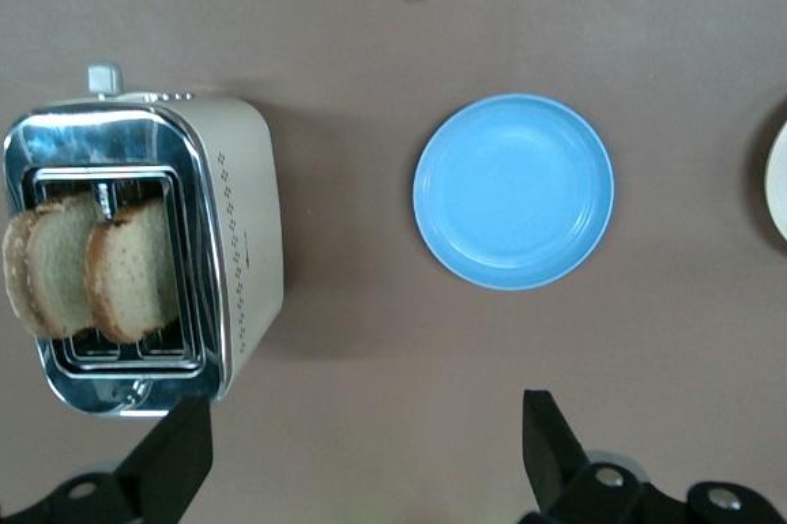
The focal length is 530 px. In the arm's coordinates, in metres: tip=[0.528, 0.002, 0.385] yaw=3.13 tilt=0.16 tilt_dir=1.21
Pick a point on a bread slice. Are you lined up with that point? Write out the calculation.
Bread slice: pixel (128, 259)
Where the gripper would land: (413, 173)
Offset right in the image ≈ -0.195 m
Offset up in the image ≈ -0.023 m
Image right, in the arm's axes = (cos(yaw), sin(yaw)) = (cos(3.13), sin(3.13)) = (-1.000, 0.012)
Image up, in the arm's axes = (-sin(yaw), cos(yaw)) = (-0.012, -1.000)
Move = offset right × image right + offset up × image up = -0.195 × (-1.000, 0.012) + (-0.023) × (-0.012, -1.000) = (0.195, 0.021) m
New position = tip + move = (0.528, 0.002) + (0.195, 0.021) = (0.723, 0.023) m
Distance to move = √(0.195² + 0.021²) = 0.196 m
Lined up (within 0.02 m)? 0.196 ≥ 0.02, so no
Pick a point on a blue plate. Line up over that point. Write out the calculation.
Blue plate: pixel (515, 176)
Where the gripper would land: (413, 173)
Offset right in the image ≈ 0.104 m
Offset up in the image ≈ -0.002 m
Image right, in the arm's axes = (cos(yaw), sin(yaw)) = (cos(3.13), sin(3.13)) = (-1.000, 0.012)
Image up, in the arm's axes = (-sin(yaw), cos(yaw)) = (-0.012, -1.000)
Move = offset right × image right + offset up × image up = 0.104 × (-1.000, 0.012) + (-0.002) × (-0.012, -1.000) = (-0.104, 0.003) m
New position = tip + move = (0.528, 0.002) + (-0.104, 0.003) = (0.424, 0.005) m
Distance to move = √((-0.104)² + 0.003²) = 0.104 m
Lined up to begin with (within 0.02 m)? 0.104 ≥ 0.02, so no
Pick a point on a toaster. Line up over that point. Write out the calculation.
Toaster: pixel (124, 149)
Where the gripper would land: (413, 173)
Offset right in the image ≈ -0.196 m
Offset up in the image ≈ 0.053 m
Image right, in the arm's axes = (cos(yaw), sin(yaw)) = (cos(3.13), sin(3.13)) = (-1.000, 0.012)
Image up, in the arm's axes = (-sin(yaw), cos(yaw)) = (-0.012, -1.000)
Move = offset right × image right + offset up × image up = -0.196 × (-1.000, 0.012) + 0.053 × (-0.012, -1.000) = (0.195, -0.055) m
New position = tip + move = (0.528, 0.002) + (0.195, -0.055) = (0.723, -0.053) m
Distance to move = √(0.195² + (-0.055)²) = 0.203 m
Lined up to begin with (within 0.02 m)? 0.203 ≥ 0.02, so no
